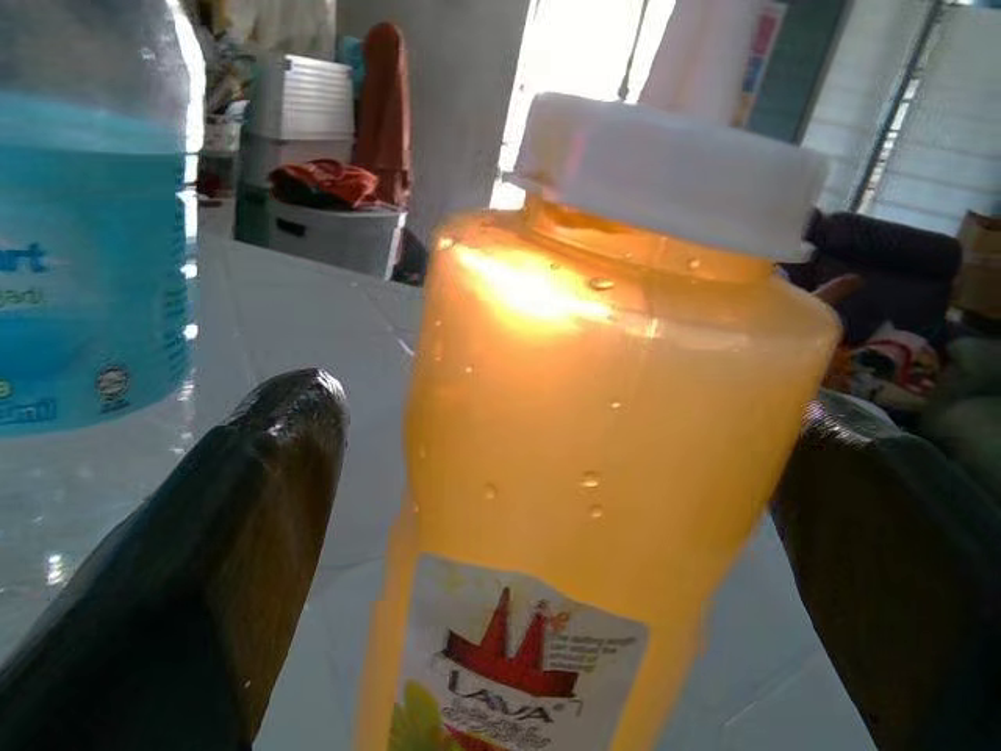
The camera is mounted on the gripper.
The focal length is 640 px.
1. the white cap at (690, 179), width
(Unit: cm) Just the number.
1.2
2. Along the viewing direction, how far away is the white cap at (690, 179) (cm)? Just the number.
6.5
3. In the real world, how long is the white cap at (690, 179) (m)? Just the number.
0.033
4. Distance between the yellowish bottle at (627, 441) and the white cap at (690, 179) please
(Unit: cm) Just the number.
3.0
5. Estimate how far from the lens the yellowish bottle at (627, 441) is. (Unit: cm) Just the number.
7.4
